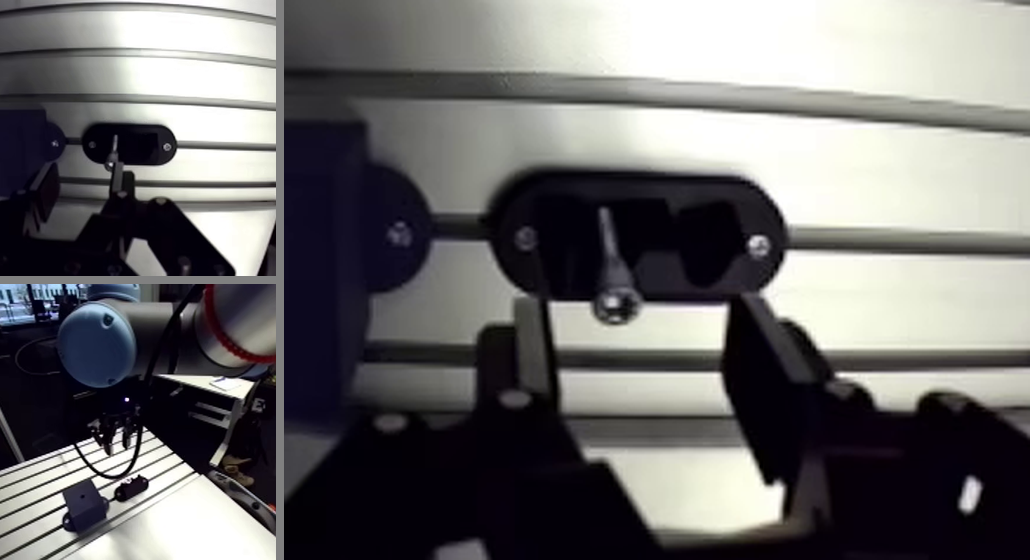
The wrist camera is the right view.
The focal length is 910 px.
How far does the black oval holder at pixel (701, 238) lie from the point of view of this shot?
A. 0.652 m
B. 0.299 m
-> B. 0.299 m
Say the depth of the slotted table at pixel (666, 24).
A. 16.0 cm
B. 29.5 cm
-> B. 29.5 cm
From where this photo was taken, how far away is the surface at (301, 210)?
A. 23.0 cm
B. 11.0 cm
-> A. 23.0 cm
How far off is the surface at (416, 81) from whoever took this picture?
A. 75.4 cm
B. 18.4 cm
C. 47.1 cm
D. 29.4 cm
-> D. 29.4 cm
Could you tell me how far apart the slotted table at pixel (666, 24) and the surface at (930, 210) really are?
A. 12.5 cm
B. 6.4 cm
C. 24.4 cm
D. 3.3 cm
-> A. 12.5 cm
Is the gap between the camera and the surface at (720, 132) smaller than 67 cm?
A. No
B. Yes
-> B. Yes
